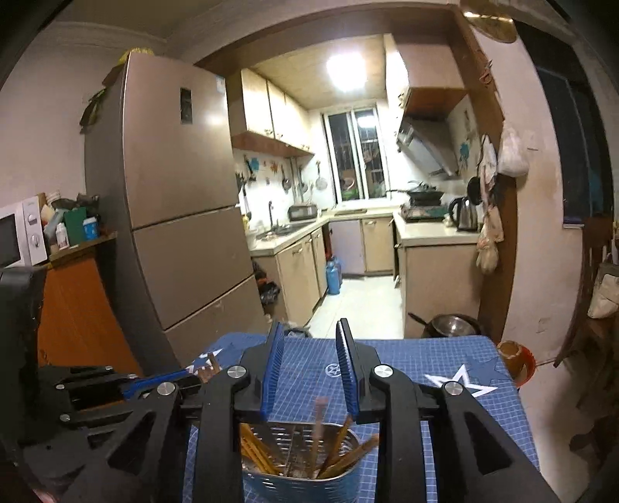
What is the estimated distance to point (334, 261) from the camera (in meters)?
2.797

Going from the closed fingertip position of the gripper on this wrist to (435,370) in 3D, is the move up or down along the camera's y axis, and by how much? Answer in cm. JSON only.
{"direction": "down", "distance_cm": 18.9}

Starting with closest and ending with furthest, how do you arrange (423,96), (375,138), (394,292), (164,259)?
(164,259) < (423,96) < (394,292) < (375,138)

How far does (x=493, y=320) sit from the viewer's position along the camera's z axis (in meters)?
1.046

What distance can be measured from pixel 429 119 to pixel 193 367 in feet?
7.048

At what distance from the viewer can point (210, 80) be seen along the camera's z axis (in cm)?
80.2

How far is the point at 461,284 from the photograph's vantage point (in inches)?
48.40

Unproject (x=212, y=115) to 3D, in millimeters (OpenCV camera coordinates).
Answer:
(-431, -666, 856)

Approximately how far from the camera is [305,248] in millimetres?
2083

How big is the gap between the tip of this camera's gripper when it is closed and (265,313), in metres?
1.627

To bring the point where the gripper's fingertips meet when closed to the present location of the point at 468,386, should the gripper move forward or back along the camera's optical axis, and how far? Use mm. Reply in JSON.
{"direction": "forward", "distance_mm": 214}

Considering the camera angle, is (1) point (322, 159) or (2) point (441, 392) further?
(1) point (322, 159)

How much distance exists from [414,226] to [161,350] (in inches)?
65.14

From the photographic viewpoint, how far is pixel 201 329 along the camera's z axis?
0.833 meters

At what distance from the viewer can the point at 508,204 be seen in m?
0.801

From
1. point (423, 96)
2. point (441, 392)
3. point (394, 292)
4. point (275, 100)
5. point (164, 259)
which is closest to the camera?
point (441, 392)

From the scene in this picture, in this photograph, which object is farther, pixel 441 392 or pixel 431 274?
pixel 431 274

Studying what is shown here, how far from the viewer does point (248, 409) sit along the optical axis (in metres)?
0.061

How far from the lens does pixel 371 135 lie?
2.878m

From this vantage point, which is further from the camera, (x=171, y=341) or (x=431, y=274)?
(x=431, y=274)

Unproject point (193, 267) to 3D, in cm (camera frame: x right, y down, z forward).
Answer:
(-43.1, 1.4, 82.4)

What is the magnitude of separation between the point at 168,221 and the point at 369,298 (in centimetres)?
209.2

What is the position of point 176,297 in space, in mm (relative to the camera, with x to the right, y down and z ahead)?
(-465, 119, 743)

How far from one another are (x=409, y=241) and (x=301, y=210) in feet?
6.239

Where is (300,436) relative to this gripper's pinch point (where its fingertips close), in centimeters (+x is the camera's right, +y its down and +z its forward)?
(-1.1, 16.6, 9.8)

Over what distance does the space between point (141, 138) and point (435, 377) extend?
3.481 ft

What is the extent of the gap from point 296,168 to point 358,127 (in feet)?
3.458
